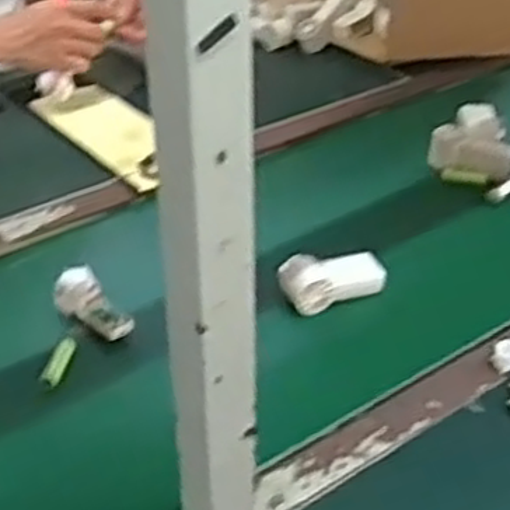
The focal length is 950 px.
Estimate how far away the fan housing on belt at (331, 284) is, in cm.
90.1
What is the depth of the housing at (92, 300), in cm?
87.3
